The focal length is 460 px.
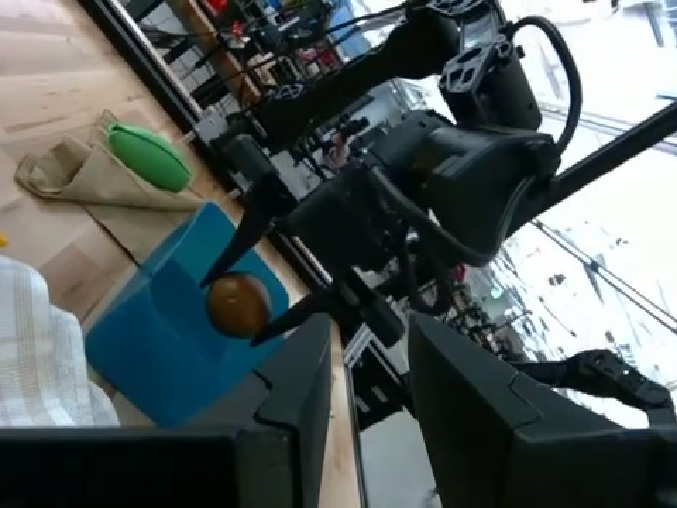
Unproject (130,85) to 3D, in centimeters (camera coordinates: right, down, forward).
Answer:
(-28.1, -22.8, 61.4)

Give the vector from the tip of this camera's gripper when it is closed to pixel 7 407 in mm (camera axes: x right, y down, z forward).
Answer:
(-155, 47, 88)

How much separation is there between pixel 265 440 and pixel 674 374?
4721 mm

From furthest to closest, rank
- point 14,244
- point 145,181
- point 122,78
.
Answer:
point 122,78 → point 145,181 → point 14,244

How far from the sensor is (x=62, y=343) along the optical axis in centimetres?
23.2

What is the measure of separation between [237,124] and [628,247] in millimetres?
4076

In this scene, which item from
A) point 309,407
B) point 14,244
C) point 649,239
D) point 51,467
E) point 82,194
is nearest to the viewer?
point 51,467

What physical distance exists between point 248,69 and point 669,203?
3.151 m

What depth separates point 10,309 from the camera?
21.5cm

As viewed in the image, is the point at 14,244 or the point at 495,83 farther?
the point at 495,83

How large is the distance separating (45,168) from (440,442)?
1.211ft

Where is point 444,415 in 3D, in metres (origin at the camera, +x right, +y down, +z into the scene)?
(0.019, 0.029, 0.081)

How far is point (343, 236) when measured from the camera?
0.308 m

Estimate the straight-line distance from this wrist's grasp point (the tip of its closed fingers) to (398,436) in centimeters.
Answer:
373.8

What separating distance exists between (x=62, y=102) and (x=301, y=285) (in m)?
0.456

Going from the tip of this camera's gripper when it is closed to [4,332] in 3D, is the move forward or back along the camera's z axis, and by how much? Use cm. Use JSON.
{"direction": "forward", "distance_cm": 10.2}

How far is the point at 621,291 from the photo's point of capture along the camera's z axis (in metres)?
3.927

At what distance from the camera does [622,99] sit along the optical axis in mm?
3288

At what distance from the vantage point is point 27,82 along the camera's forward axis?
397 millimetres

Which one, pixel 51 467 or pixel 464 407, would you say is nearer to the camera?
pixel 51 467

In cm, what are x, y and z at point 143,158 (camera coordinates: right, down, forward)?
(-19.4, -9.5, 45.3)

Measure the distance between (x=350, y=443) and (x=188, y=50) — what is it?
158.2cm

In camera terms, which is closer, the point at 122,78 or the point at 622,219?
the point at 122,78

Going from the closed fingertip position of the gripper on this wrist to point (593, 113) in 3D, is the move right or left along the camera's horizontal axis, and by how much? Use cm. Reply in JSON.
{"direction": "right", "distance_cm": 201.4}

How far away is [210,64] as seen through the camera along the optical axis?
65.63 inches

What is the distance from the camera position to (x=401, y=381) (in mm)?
922

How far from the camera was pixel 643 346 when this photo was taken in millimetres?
3913
